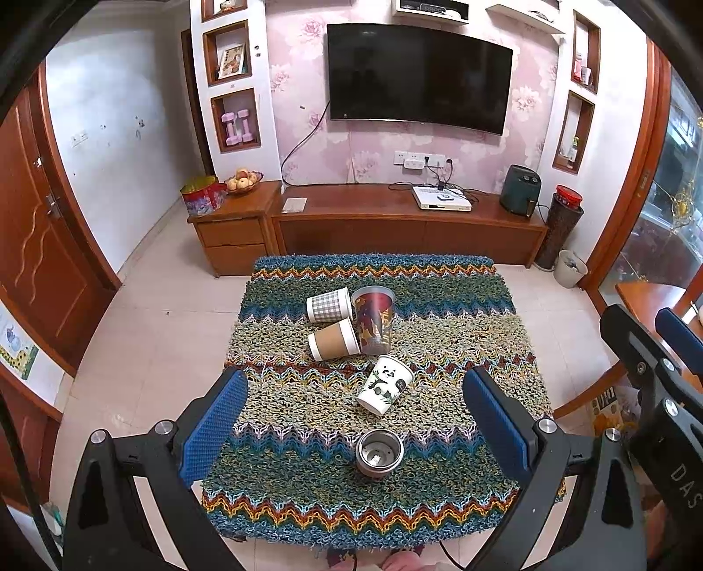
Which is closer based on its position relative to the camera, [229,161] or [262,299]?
[262,299]

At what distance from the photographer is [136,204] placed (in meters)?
1.727

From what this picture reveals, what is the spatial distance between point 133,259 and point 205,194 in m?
1.278

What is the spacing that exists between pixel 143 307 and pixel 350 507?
6.054 ft

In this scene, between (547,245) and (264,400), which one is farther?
(547,245)

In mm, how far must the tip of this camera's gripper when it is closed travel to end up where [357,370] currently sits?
373

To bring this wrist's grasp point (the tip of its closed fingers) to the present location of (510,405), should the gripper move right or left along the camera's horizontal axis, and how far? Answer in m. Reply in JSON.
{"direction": "right", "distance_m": 0.055}

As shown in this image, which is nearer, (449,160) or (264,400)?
(264,400)

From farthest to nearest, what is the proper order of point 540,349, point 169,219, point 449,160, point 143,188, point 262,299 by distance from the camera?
1. point 169,219
2. point 143,188
3. point 449,160
4. point 540,349
5. point 262,299

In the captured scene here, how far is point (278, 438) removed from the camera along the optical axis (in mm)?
400

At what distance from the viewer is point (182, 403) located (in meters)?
1.045

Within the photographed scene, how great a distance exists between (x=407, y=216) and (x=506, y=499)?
1.348m

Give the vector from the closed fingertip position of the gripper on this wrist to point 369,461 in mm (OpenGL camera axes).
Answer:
(27, -230, -235)

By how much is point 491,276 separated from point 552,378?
3.129ft

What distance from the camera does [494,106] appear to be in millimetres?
1174

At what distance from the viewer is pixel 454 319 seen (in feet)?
1.846

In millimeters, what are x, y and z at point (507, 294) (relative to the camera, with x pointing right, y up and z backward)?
(392, -3, -605)

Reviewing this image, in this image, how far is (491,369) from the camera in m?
0.474

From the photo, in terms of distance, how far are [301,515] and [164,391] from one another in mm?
1185

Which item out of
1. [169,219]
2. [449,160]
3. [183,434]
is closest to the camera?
[183,434]

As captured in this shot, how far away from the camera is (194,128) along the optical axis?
2268 mm

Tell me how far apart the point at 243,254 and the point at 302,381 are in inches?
47.89

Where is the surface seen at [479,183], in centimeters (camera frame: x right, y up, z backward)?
(87.8, 76.5, -162.3)

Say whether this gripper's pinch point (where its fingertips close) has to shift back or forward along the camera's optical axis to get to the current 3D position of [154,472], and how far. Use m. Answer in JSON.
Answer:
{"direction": "back", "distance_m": 0.085}

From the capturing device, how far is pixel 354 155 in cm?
153.8

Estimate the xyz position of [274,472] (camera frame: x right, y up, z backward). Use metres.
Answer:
(-0.128, -0.293, -0.358)

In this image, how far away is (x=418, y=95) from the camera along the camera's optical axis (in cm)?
119.3
